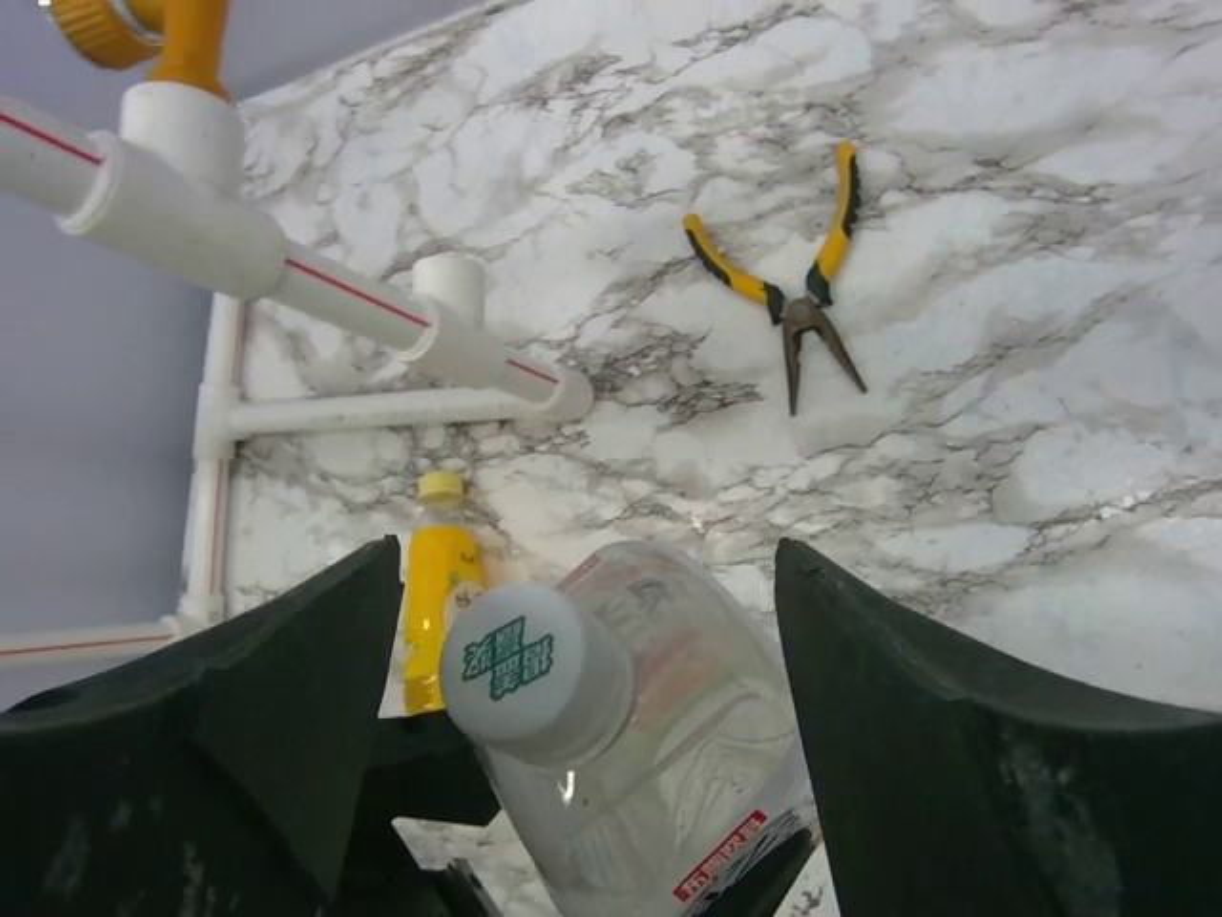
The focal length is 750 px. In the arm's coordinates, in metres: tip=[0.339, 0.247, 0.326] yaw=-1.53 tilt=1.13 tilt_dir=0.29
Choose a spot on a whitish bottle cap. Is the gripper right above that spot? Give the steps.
Whitish bottle cap: pixel (537, 677)
Where the gripper would land: (664, 569)
Error right in the image: about 0.000 m
Error up in the image: about -0.021 m
Image right, in the arm's axes = (cos(yaw), sin(yaw)) = (cos(-1.53), sin(-1.53)) = (0.041, -0.999)
Image up, in the arm's axes = (-sin(yaw), cos(yaw)) = (0.999, 0.041)
Move = error right * image right + error up * image up = 0.000 * (0.041, -0.999) + (-0.021) * (0.999, 0.041) = (-0.021, -0.001) m
Target = tip + move = (0.339, 0.247) + (-0.021, -0.001) = (0.318, 0.246) m
Distance to move = sqrt((-0.021)^2 + (-0.001)^2) = 0.021 m
Lined up (within 0.02 m)? 0.021 >= 0.02, so no
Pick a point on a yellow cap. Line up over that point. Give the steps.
Yellow cap: pixel (440, 486)
Where the gripper would land: (664, 569)
Error right in the image: about -0.279 m
Error up in the image: about 0.079 m
Image right, in the arm's axes = (cos(yaw), sin(yaw)) = (cos(-1.53), sin(-1.53)) = (0.041, -0.999)
Image up, in the arm's axes = (-sin(yaw), cos(yaw)) = (0.999, 0.041)
Move = error right * image right + error up * image up = -0.279 * (0.041, -0.999) + 0.079 * (0.999, 0.041) = (0.067, 0.282) m
Target = tip + move = (0.339, 0.247) + (0.067, 0.282) = (0.406, 0.529) m
Distance to move = sqrt(0.067^2 + 0.282^2) = 0.290 m
Lined up already (within 0.02 m)? 0.290 >= 0.02, so no
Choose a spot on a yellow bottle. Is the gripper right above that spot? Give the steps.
Yellow bottle: pixel (443, 554)
Where the gripper would land: (664, 569)
Error right in the image: about -0.260 m
Error up in the image: about 0.030 m
Image right, in the arm's axes = (cos(yaw), sin(yaw)) = (cos(-1.53), sin(-1.53)) = (0.041, -0.999)
Image up, in the arm's axes = (-sin(yaw), cos(yaw)) = (0.999, 0.041)
Move = error right * image right + error up * image up = -0.260 * (0.041, -0.999) + 0.030 * (0.999, 0.041) = (0.019, 0.261) m
Target = tip + move = (0.339, 0.247) + (0.019, 0.261) = (0.358, 0.508) m
Distance to move = sqrt(0.019^2 + 0.261^2) = 0.262 m
Lined up (within 0.02 m)? 0.262 >= 0.02, so no
